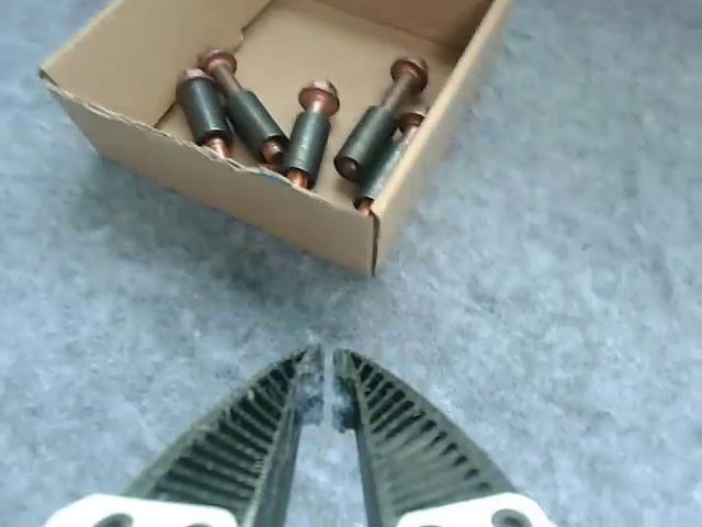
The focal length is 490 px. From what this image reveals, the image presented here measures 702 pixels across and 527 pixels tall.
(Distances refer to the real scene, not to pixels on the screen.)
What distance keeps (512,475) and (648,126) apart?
188mm

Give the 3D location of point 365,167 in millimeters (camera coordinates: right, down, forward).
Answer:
(1, -43, 220)

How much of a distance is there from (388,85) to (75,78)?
0.14 m

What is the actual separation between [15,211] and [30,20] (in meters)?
0.14

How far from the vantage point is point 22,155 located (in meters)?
0.24

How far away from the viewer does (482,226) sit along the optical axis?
0.732ft

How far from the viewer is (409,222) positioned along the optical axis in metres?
0.22

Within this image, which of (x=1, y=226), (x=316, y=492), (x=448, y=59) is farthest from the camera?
(x=448, y=59)

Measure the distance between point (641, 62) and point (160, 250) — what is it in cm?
27.0

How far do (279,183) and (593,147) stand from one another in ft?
0.53

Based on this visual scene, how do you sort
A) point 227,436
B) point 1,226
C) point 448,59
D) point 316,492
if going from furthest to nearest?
point 448,59, point 1,226, point 316,492, point 227,436

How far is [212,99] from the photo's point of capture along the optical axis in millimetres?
235

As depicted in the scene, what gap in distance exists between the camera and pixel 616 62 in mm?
274

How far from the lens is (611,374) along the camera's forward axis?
0.628 ft

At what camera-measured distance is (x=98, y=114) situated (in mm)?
194

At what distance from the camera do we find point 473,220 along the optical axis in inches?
8.85

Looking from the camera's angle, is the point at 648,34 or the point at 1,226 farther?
the point at 648,34

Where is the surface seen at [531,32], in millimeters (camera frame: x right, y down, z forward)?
(96, -133, 285)

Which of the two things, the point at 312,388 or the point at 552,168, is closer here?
the point at 312,388

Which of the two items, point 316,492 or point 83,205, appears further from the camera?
point 83,205

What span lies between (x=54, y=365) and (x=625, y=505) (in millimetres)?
216

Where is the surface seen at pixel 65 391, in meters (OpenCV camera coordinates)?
(-0.113, 0.048, 0.188)

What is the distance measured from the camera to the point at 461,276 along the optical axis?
211 mm
